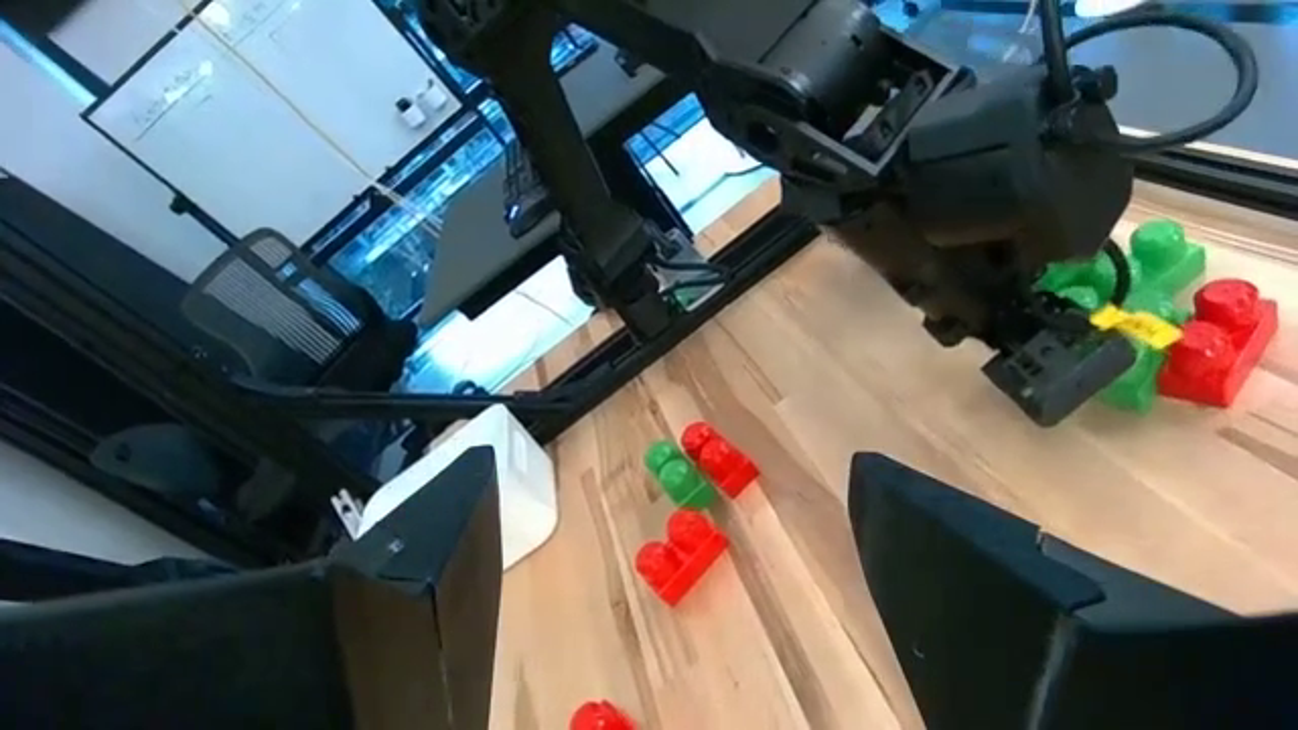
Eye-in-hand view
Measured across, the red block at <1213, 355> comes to 4.4 cm.
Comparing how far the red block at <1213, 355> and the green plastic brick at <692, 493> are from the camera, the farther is the green plastic brick.
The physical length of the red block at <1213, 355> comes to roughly 6.7 cm.
